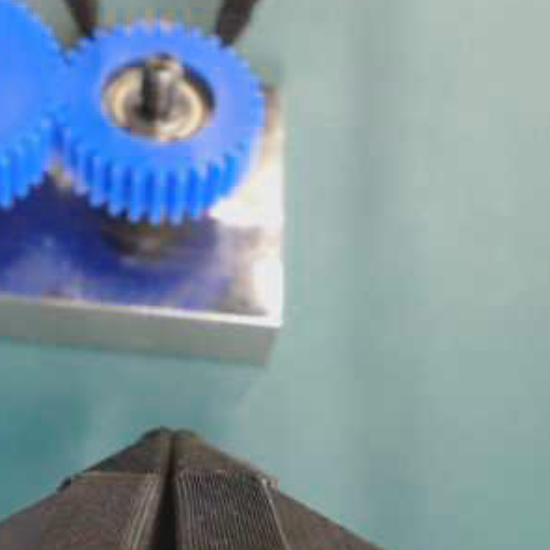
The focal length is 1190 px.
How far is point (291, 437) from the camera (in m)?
0.333
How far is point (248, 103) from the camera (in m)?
0.318
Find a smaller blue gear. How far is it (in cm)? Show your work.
Position in the image: (148, 178)
Opposite edges: (61, 102), (256, 145)
Apparent span = √((256 - 61)² + (145 - 102)²) = 200 px
Real span ≈ 5.2 cm
Distance = focal length · real span / apparent span = 1190 · 5.2 / 200 = 30.9 cm
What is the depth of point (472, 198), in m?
0.380
